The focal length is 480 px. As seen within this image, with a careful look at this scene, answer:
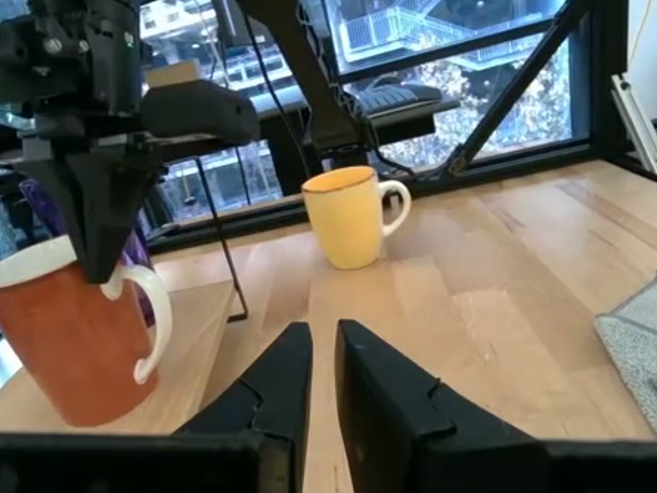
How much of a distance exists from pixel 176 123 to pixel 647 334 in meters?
0.32

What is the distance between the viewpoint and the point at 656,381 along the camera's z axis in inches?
11.67

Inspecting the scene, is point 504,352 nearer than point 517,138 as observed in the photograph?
Yes

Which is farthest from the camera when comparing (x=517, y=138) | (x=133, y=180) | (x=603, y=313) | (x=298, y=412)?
(x=517, y=138)

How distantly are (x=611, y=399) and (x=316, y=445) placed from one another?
0.18m

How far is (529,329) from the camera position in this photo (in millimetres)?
384

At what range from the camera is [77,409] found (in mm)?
313

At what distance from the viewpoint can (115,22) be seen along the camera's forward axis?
24.9cm

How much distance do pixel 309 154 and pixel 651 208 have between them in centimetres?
62.1

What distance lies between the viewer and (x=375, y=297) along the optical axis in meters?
0.48

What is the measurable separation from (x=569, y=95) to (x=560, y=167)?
0.412 feet

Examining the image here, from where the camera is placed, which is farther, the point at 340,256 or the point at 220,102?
the point at 340,256

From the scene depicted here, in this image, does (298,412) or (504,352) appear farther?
(504,352)

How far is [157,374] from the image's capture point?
346 mm

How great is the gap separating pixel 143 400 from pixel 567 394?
28.1 centimetres

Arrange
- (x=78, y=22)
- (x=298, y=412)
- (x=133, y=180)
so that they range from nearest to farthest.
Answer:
(x=298, y=412)
(x=78, y=22)
(x=133, y=180)

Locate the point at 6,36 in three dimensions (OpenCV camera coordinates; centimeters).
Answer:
(-15.1, -9.9, 21.1)

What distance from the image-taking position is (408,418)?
64mm

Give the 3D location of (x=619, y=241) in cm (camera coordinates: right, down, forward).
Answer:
(27.7, -0.5, 48.5)

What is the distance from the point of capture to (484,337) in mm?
387

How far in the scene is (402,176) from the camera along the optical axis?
77.7 centimetres

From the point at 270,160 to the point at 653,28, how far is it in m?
2.94

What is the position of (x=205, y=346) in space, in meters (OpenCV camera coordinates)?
(-0.100, 0.081, 0.378)
